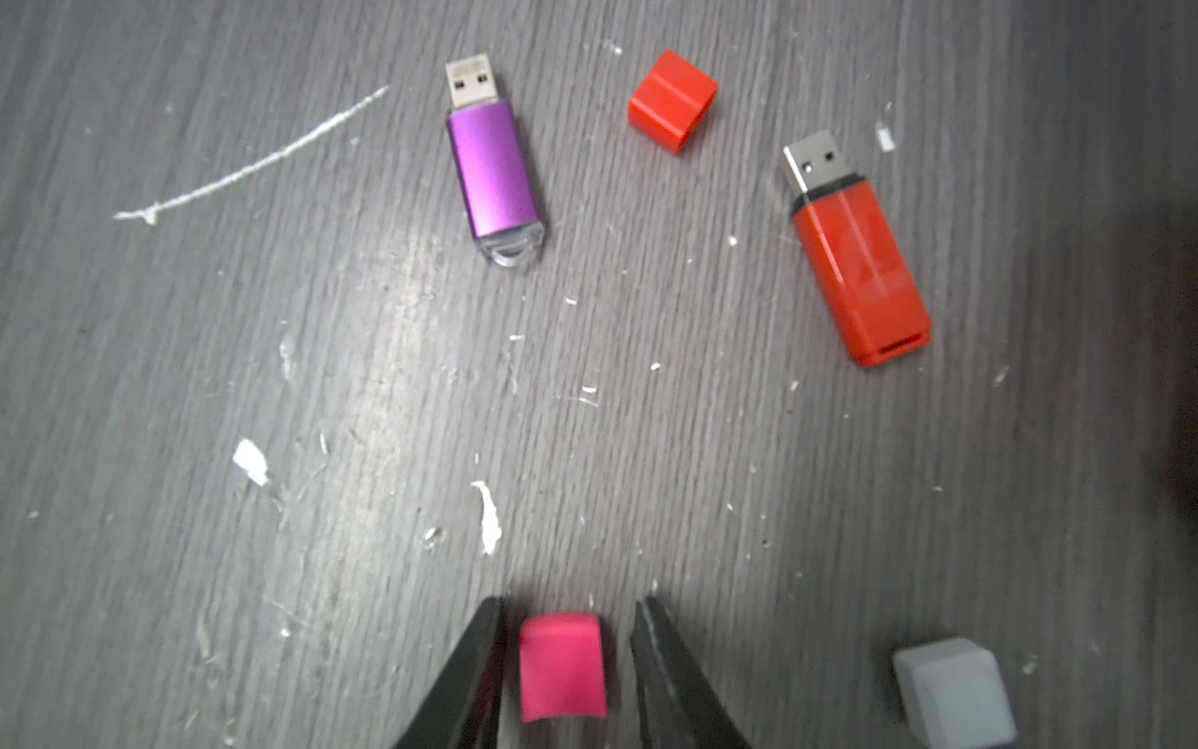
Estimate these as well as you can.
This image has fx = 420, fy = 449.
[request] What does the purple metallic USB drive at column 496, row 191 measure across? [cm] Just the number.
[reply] 1.6
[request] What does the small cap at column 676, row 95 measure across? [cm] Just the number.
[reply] 1.7
